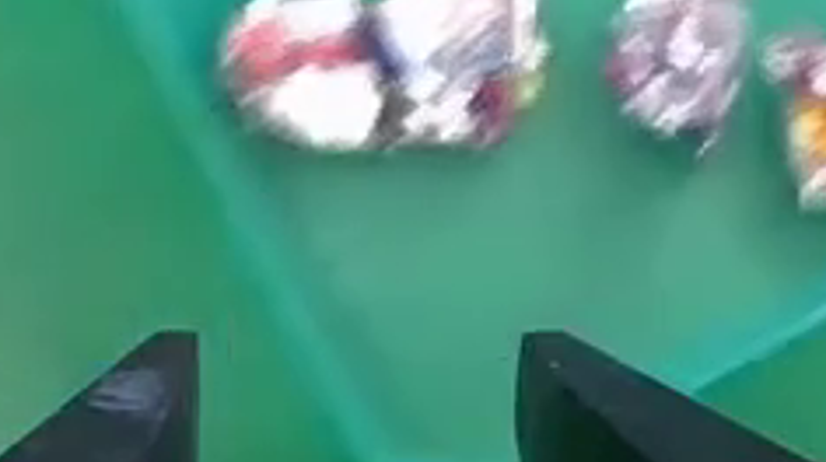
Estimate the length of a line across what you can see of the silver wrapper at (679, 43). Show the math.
Physical size ≈ 2.8 cm
Edges: (617, 15), (741, 72)
Size in the image = √((741 − 617)² + (72 − 15)²) = 136 px
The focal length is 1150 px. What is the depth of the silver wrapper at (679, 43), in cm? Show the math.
Distance = focal length × physical size / size in the image = 1150 × 2.8 / 136 = 23.7 cm
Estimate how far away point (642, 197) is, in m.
0.244
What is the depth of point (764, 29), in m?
0.257
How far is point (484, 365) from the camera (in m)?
0.233
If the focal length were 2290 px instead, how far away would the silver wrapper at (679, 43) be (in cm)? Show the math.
Distance = focal length × physical size / size in the image = 2290 × 2.8 / 136 = 47.1 cm
